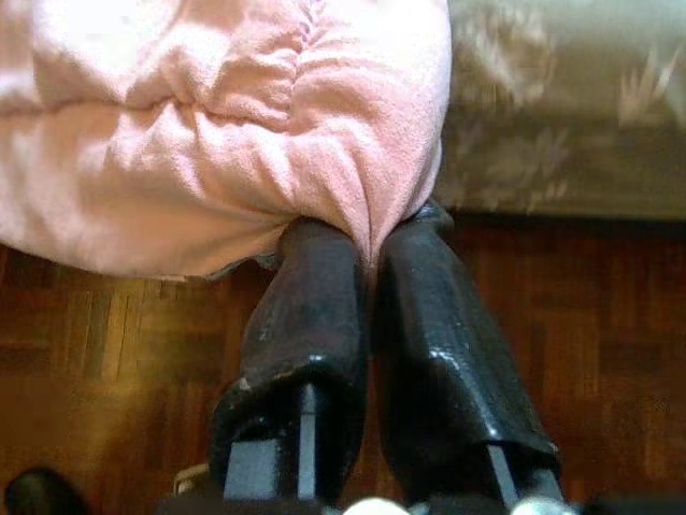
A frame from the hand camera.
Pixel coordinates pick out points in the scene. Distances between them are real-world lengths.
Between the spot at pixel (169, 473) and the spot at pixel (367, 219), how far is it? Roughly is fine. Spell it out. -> seventy-one centimetres
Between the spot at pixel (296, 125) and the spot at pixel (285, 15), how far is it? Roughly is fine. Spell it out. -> three centimetres
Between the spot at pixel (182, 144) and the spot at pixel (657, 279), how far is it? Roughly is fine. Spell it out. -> ninety-nine centimetres
